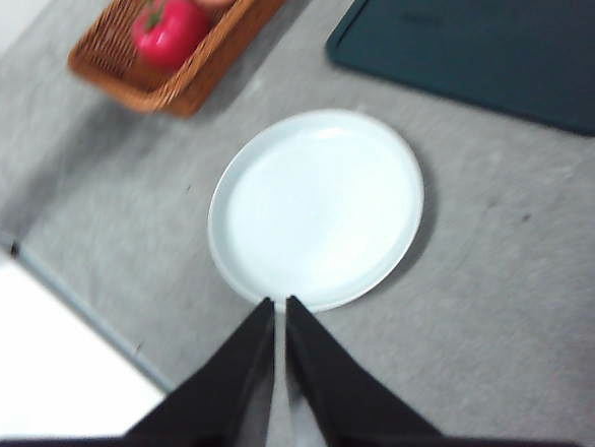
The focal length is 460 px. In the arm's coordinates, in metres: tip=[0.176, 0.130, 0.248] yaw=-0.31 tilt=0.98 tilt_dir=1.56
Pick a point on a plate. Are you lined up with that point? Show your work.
Plate: pixel (316, 207)
Spot straight below the gripper: (415, 414)
Offset right in the image ≈ -0.058 m
Offset up in the image ≈ 0.162 m
Image right, in the arm's axes = (cos(yaw), sin(yaw)) = (cos(-0.31), sin(-0.31)) = (0.952, -0.305)
Image up, in the arm's axes = (-sin(yaw), cos(yaw)) = (0.305, 0.952)
Move = offset right × image right + offset up × image up = -0.058 × (0.952, -0.305) + 0.162 × (0.305, 0.952) = (-0.006, 0.172) m
Target = tip + move = (0.176, 0.130) + (-0.006, 0.172) = (0.170, 0.302) m
Length of the move = √((-0.006)² + 0.172²) = 0.172 m
Lined up (within 0.02 m)? 0.172 ≥ 0.02, so no
